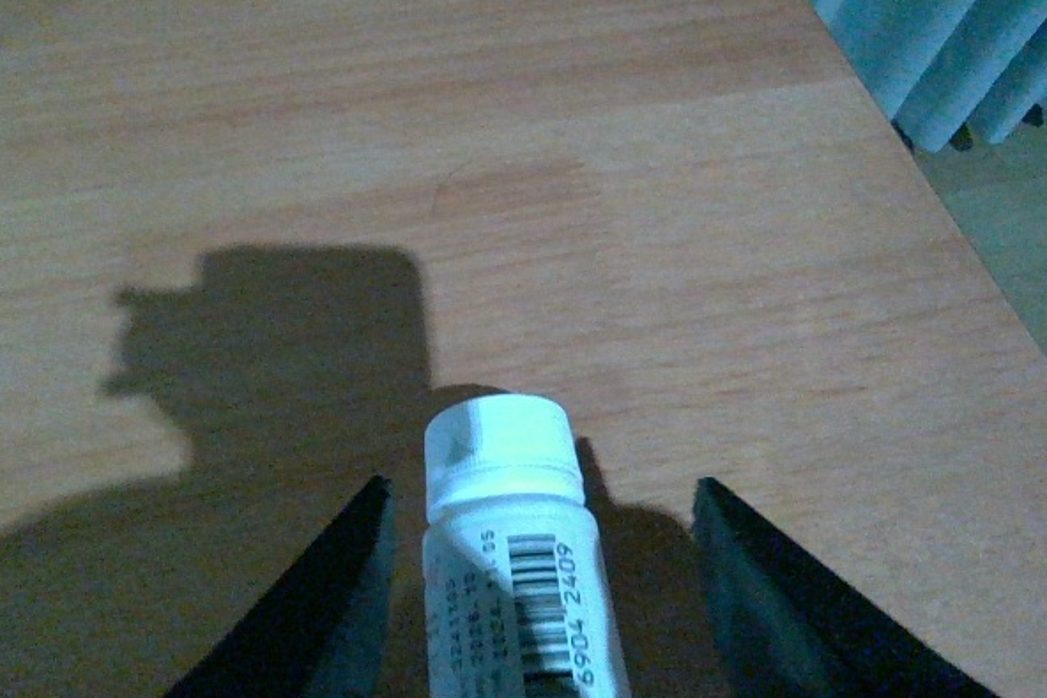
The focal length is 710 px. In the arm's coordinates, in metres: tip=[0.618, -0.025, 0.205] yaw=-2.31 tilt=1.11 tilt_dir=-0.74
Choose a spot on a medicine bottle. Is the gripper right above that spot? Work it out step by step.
Medicine bottle: at (508, 592)
Going straight down, the gripper lands at: (536, 503)
Gap right in the picture ≈ -0.004 m
Gap up in the picture ≈ -0.012 m
Picture right, in the arm's axes = (cos(yaw), sin(yaw)) = (cos(-2.31), sin(-2.31)) = (-0.674, -0.739)
Picture up, in the arm's axes = (-sin(yaw), cos(yaw)) = (0.739, -0.674)
Move = gap right * picture right + gap up * picture up = -0.004 * (-0.674, -0.739) + (-0.012) * (0.739, -0.674) = (-0.006, 0.011) m
Goal = tip + move = (0.618, -0.025) + (-0.006, 0.011) = (0.612, -0.014) m
Length of the move = sqrt((-0.006)^2 + 0.011^2) = 0.013 m
Lined up (within 0.02 m)? 0.013 < 0.02, so yes
